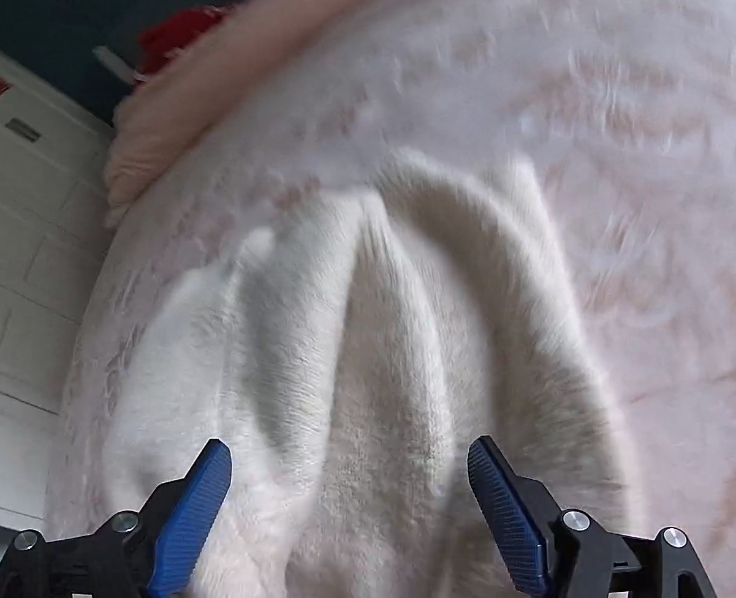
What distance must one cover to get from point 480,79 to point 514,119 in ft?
0.273

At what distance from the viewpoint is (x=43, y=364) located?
99.3cm

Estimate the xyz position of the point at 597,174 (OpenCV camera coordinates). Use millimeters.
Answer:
(125, -72, 174)

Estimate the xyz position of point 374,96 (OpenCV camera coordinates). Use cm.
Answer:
(1.0, -22.5, 38.0)

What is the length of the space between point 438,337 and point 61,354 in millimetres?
1501

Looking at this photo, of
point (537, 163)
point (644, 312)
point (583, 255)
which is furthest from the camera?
point (537, 163)

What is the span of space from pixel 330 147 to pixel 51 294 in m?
1.426

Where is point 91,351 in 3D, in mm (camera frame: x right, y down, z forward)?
(-519, 82, 576)

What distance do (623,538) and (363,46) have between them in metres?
0.632

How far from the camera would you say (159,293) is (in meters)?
0.469

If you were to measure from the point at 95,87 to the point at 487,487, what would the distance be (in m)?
2.290

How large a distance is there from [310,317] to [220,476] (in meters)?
0.083

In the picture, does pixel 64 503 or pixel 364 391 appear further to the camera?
pixel 64 503

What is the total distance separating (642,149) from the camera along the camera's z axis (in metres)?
0.170

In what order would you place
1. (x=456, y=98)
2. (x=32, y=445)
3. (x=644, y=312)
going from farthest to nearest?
1. (x=32, y=445)
2. (x=456, y=98)
3. (x=644, y=312)

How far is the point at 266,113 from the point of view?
1.907 ft

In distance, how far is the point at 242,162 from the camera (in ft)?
1.683

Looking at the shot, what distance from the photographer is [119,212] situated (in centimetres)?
95.1

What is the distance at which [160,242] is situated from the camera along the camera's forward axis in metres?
0.581

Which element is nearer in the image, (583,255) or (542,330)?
(542,330)

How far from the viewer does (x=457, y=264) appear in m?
0.171

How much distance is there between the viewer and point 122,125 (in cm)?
95.5

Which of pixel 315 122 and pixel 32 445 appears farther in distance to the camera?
pixel 32 445
